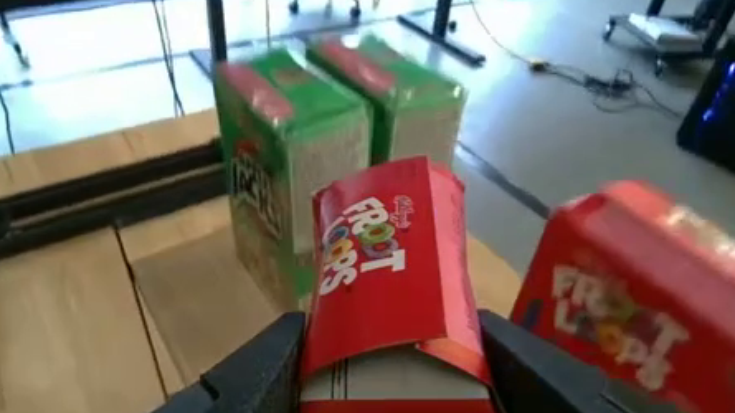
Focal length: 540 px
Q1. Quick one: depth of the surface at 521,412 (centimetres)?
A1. ~7.9 cm

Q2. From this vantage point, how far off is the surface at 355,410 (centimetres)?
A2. ~8.2 cm

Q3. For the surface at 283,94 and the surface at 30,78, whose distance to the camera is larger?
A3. the surface at 30,78

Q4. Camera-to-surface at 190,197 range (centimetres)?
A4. ~58.3 cm

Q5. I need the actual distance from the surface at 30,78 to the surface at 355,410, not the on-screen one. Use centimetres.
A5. ~297.9 cm

